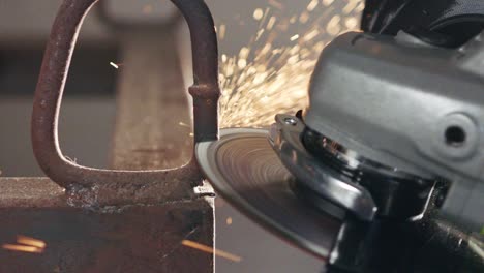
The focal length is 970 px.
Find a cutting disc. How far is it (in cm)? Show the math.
Location: (265, 189)
Edge pixels: (204, 142), (330, 250)
Size in pixels = √((330 - 204)² + (250 - 142)²) = 166 px
True size ≈ 10.5 cm
Distance = focal length · true size / size in pixels = 970 · 10.5 / 166 = 61.4 cm
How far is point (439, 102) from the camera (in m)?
0.548
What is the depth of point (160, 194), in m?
0.748
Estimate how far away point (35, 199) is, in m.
0.742
